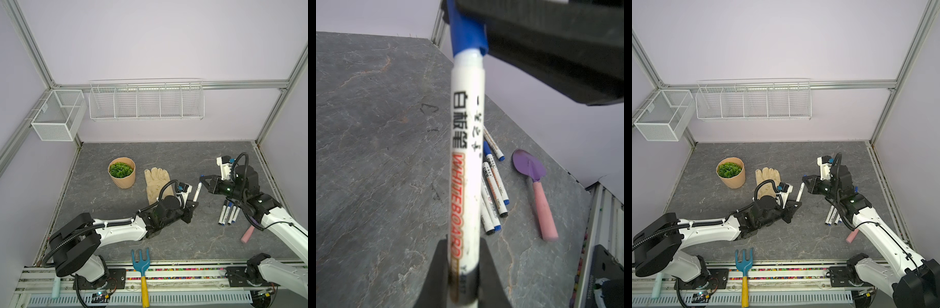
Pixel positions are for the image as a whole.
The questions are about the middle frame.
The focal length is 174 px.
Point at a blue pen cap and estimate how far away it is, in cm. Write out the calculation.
Position in the image: (465, 29)
Opposite edges: (450, 29), (484, 26)
Size in the image = sqrt((484 - 450)^2 + (29 - 26)^2) = 34 px
Actual size ≈ 1.2 cm
Depth = focal length * actual size / size in the image = 174 * 1.2 / 34 = 6.1 cm
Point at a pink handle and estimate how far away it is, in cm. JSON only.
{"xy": [538, 197], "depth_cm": 33.4}
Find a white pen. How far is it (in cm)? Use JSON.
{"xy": [468, 159], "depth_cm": 6.3}
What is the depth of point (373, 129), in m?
0.304
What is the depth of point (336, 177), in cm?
23.4
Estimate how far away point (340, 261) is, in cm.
18.7
